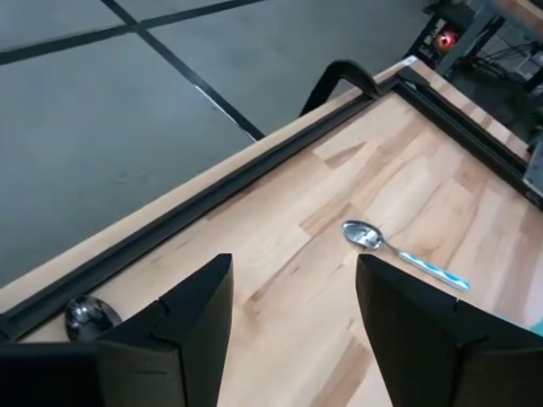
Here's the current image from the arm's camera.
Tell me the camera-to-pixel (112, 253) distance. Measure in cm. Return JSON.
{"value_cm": 31.5}
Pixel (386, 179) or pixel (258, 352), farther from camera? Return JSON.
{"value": "pixel (386, 179)"}
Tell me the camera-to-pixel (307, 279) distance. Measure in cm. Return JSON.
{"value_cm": 39.2}
